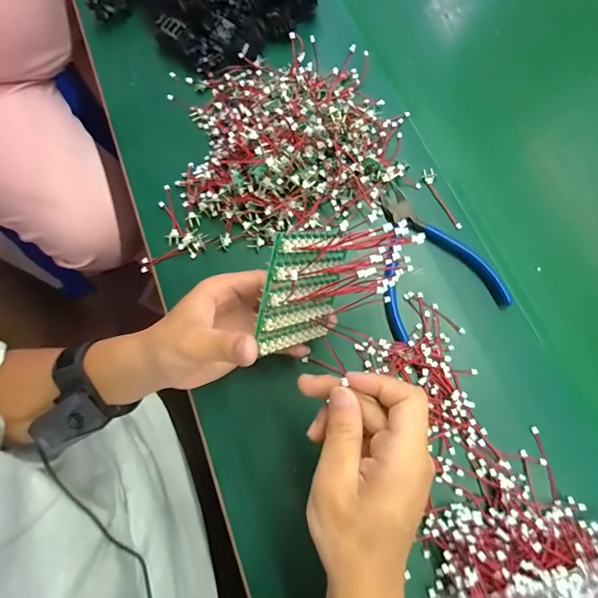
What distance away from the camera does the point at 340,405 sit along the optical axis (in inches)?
9.25

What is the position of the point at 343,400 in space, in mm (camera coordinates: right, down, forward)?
(27, 60, 235)

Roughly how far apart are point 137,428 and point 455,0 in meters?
1.272

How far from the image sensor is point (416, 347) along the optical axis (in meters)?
0.332

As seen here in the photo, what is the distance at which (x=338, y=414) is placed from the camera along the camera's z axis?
233 millimetres

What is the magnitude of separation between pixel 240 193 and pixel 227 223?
1.20 inches

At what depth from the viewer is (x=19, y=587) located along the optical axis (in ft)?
0.953

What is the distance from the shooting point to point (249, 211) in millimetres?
378

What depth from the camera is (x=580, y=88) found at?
30.30 inches

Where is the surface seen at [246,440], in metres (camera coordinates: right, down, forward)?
(-0.045, 0.121, 0.340)

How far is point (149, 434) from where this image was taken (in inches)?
18.35

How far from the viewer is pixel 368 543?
201 mm

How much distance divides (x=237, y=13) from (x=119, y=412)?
0.417 metres

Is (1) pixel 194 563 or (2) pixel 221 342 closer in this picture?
(2) pixel 221 342

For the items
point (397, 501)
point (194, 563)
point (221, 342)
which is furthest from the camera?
point (194, 563)

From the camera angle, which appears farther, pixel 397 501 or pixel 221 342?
pixel 221 342

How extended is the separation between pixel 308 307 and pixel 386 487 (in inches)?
5.24

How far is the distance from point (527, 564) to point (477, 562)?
32 mm

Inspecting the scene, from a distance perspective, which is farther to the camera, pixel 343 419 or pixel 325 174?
pixel 325 174

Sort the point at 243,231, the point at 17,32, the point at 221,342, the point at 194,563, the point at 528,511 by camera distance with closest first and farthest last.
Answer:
the point at 221,342, the point at 528,511, the point at 243,231, the point at 194,563, the point at 17,32

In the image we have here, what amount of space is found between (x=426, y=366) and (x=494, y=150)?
33.72 inches

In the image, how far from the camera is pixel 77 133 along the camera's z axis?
23.78 inches

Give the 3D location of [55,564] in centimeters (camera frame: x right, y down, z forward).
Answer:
(-19.9, 21.7, 32.4)
